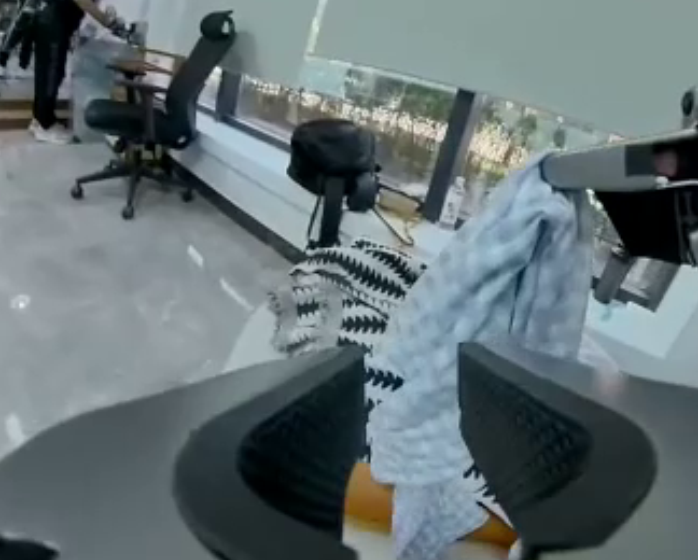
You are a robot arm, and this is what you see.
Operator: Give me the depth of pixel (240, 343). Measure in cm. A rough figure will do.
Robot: Roughly 75cm.
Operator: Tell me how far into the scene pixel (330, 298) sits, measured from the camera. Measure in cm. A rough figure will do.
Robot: Roughly 73cm.
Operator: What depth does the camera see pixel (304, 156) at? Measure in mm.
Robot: Roughly 1158mm.
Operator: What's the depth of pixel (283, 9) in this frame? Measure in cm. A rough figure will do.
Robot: Roughly 134cm.
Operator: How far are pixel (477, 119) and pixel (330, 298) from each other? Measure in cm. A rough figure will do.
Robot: Roughly 88cm.
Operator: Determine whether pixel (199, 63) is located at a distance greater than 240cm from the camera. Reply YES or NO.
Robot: NO.
